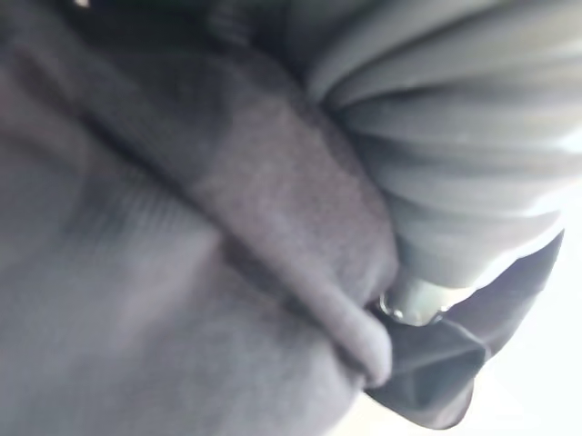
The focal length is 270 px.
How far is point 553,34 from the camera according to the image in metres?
0.05

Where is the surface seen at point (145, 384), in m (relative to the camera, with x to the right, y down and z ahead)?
(-0.030, 0.031, 0.054)

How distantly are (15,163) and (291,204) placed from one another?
0.167ft

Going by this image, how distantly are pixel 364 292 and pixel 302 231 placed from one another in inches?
1.00

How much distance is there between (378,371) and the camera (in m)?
0.08

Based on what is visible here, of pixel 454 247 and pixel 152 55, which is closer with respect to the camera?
pixel 152 55

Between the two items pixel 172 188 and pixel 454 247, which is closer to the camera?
pixel 172 188

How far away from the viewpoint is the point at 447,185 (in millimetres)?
70

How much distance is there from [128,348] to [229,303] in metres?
0.02

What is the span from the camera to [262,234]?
6.0cm

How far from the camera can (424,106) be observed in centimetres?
6.2

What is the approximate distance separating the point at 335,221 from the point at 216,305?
35 millimetres

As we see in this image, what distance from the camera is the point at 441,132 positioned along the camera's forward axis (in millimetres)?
63

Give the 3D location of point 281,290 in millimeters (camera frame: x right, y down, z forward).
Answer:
(-4, 15, 67)

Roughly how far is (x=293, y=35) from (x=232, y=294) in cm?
6.0

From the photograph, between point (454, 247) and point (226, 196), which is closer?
point (226, 196)

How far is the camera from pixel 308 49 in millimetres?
62

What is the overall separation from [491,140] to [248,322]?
69mm

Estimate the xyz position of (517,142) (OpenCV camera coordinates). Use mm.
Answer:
(49, -19, 61)

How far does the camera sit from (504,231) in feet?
0.25

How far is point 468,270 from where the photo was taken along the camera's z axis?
8.5 centimetres
